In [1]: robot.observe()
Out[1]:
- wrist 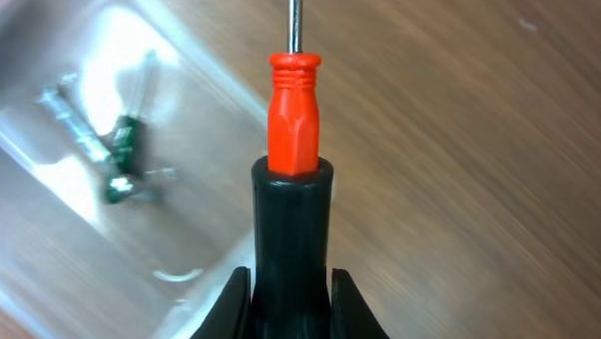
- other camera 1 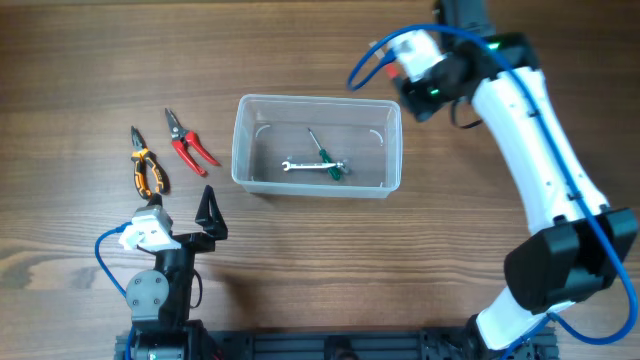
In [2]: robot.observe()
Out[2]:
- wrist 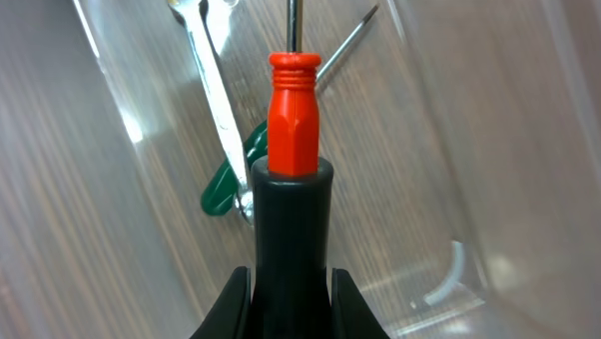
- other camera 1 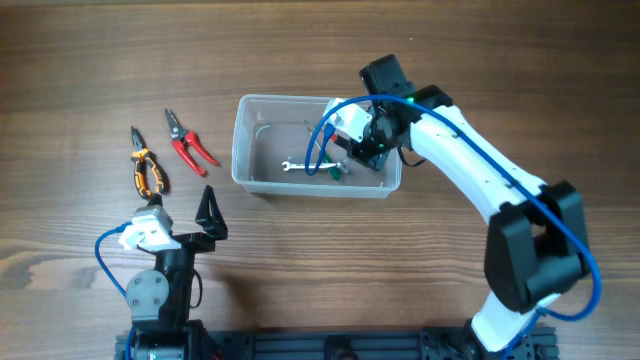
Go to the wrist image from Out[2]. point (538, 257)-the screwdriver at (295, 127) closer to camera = screwdriver at (295, 127)
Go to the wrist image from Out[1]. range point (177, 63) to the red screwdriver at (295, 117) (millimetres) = 238
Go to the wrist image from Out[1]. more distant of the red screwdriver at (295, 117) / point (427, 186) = point (427, 186)
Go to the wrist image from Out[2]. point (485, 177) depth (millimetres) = 179
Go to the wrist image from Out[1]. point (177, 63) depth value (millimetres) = 272
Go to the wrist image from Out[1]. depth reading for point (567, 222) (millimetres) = 292
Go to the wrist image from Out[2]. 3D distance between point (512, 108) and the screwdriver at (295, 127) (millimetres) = 159
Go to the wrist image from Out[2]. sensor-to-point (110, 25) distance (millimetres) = 169
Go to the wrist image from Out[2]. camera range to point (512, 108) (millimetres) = 177
